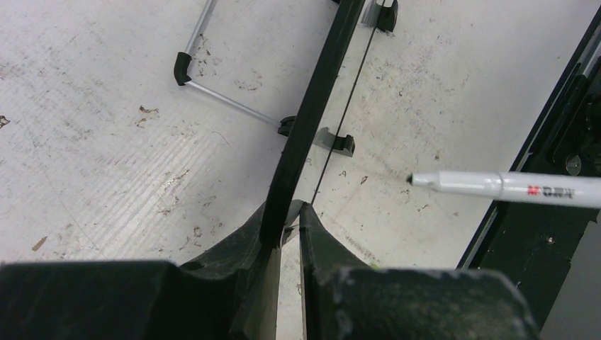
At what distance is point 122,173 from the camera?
24.5cm

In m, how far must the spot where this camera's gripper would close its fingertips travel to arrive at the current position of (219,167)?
0.137

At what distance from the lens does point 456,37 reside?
35.4 centimetres

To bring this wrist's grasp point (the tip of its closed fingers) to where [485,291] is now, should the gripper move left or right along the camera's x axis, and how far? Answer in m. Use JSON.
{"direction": "right", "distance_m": 0.025}

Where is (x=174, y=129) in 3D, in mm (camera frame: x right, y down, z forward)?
(-104, -37, 257)

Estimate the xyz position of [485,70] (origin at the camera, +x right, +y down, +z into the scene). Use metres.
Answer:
(0.225, -0.125, 0.367)

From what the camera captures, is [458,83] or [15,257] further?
[458,83]

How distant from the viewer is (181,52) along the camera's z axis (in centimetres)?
25.6

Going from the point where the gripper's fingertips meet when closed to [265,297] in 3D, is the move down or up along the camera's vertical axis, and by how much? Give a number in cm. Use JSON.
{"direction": "down", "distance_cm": 2.4}

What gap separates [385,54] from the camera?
0.324 metres

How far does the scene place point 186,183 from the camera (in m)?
0.260

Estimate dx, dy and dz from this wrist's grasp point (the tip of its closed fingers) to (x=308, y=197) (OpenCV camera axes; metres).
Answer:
(0.015, 0.006, 0.145)

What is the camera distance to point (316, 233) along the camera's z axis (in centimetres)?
10.1

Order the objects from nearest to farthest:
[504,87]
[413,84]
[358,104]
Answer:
[358,104], [413,84], [504,87]

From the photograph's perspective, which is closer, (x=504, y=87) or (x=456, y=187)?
(x=456, y=187)

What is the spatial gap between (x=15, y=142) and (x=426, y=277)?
0.967ft

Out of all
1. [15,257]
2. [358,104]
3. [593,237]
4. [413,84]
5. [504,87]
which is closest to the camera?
[15,257]

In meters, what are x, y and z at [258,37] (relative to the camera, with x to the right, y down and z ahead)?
(-0.037, -0.126, 0.281)

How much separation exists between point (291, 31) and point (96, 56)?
167mm

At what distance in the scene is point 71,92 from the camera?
0.235m

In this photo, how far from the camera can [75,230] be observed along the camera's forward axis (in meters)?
0.234

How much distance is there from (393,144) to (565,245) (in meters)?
0.295

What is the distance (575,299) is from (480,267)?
6.48 inches

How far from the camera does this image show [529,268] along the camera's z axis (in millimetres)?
381

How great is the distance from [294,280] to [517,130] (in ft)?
1.092

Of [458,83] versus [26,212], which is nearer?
[26,212]

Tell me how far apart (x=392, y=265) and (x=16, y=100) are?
1.171 feet
